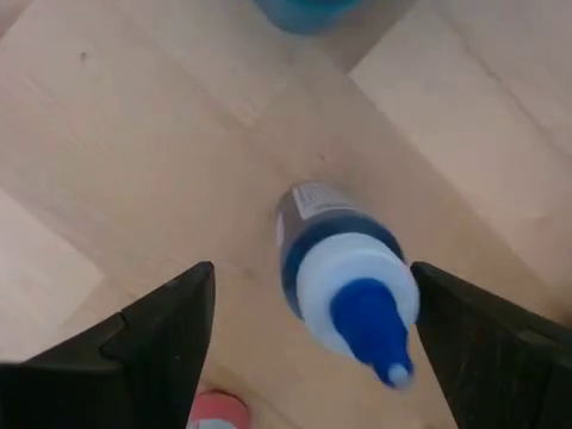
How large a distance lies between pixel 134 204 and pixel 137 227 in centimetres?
1.1

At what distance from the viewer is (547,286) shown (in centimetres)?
19.1

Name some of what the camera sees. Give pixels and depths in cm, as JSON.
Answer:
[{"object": "blue-capped bottle", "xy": [342, 277], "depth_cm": 8.4}]

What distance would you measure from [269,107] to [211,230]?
6.1 centimetres

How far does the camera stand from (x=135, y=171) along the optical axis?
0.171 metres

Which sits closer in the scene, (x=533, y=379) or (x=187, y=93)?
(x=533, y=379)

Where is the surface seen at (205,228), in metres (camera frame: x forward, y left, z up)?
(0.178, 0.037, -0.006)

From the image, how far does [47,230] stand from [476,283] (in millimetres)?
205

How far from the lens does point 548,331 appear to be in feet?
0.214

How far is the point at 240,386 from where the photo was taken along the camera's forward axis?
196 mm

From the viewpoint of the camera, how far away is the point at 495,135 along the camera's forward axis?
174 millimetres

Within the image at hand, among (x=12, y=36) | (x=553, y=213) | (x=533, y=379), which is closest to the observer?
(x=533, y=379)

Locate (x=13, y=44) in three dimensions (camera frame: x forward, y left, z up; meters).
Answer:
(0.158, 0.113, 0.070)

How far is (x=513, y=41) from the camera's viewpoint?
6.55 inches

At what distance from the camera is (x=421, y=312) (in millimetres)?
97

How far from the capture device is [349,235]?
94mm

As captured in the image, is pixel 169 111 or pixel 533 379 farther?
pixel 169 111

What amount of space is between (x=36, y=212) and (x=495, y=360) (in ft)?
0.605
